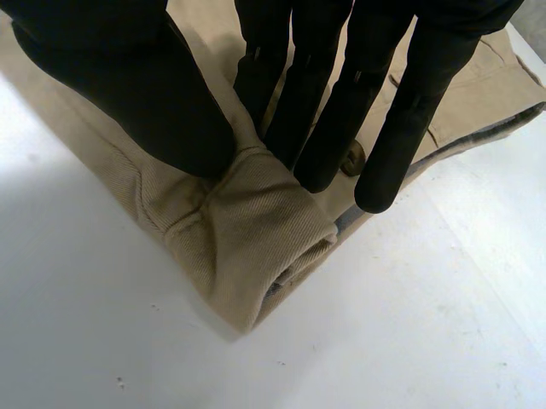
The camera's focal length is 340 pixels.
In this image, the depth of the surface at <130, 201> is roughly 5.4 in.
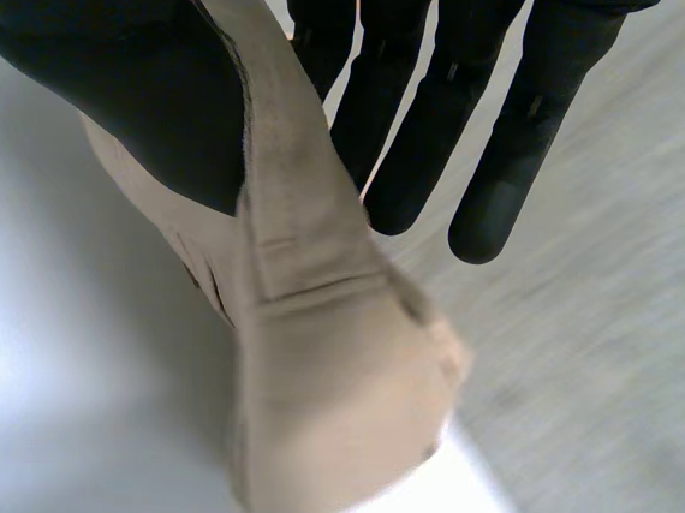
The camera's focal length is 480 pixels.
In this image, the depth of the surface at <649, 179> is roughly 19.1 in.
